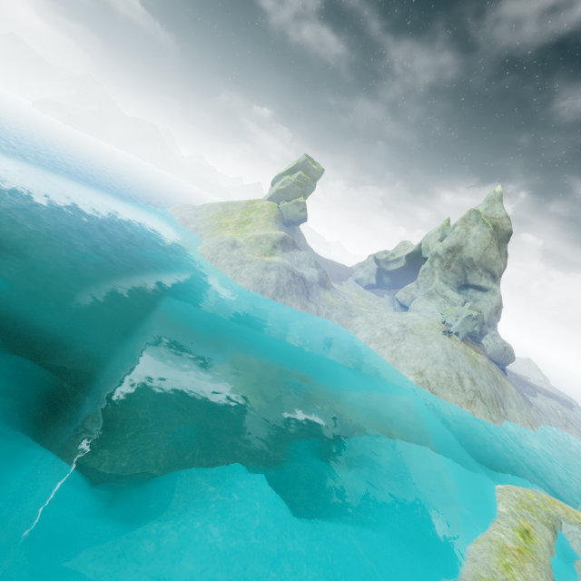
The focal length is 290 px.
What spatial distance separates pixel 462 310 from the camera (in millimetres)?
43906

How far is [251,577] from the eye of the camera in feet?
31.4

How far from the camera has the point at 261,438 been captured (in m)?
25.0

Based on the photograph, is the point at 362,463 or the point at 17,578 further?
the point at 362,463

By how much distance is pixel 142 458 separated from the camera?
54.4 feet

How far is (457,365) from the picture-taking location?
1510 inches

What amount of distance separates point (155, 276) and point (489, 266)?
5484 centimetres

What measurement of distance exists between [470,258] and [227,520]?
54.9m

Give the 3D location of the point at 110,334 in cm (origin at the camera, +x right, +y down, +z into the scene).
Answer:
(-1834, 448, 2956)

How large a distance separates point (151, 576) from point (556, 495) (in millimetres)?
43053

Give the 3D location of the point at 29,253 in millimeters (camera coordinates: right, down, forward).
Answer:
(-34365, -4841, 38250)

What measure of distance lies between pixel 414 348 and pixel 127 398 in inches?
1336

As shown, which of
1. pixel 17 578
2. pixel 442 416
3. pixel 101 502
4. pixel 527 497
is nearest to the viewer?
pixel 17 578

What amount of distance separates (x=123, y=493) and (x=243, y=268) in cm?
3088

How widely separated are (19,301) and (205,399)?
17.5 meters

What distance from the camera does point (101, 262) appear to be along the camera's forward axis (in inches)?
1425

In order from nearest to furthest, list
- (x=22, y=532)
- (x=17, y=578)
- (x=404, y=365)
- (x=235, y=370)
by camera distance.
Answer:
(x=17, y=578), (x=22, y=532), (x=235, y=370), (x=404, y=365)

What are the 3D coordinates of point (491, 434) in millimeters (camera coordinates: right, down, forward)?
(23469, 16794, 33906)

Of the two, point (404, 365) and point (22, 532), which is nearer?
point (22, 532)

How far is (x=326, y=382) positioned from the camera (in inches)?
1282

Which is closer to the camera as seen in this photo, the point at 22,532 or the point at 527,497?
the point at 22,532

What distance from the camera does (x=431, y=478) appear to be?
795 inches

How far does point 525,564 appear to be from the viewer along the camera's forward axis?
14922mm
